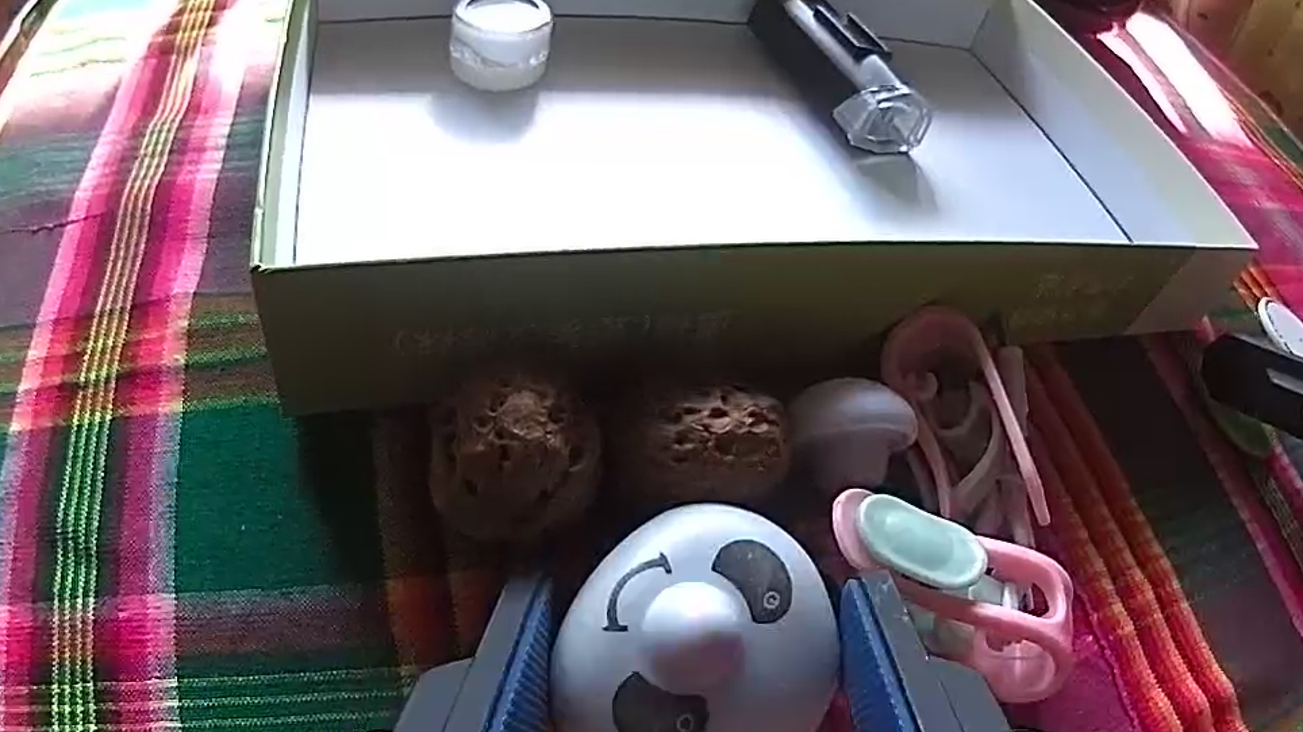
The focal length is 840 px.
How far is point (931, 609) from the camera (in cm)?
12.2
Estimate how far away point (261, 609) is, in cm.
11.6
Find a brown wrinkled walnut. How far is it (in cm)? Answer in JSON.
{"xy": [514, 442], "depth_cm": 11.6}
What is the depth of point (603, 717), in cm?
10.2
